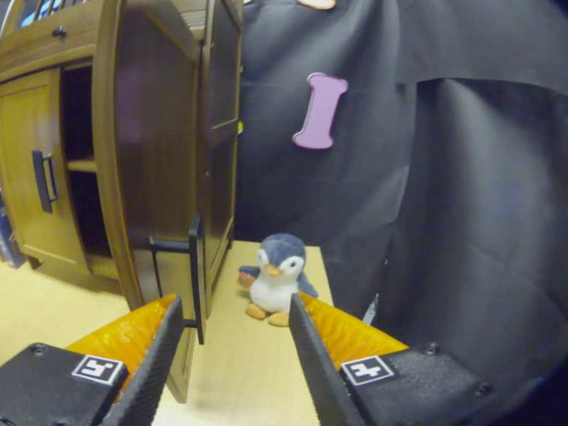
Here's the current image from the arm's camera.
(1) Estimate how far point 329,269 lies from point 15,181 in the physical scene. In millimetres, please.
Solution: 1128 mm
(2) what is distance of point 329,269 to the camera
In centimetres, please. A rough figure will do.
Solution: 109 cm
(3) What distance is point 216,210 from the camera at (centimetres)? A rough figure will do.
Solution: 52 cm
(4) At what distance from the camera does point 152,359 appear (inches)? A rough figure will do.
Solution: 3 in
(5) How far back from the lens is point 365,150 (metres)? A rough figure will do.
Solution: 0.89 m
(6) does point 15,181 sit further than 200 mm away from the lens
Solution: Yep
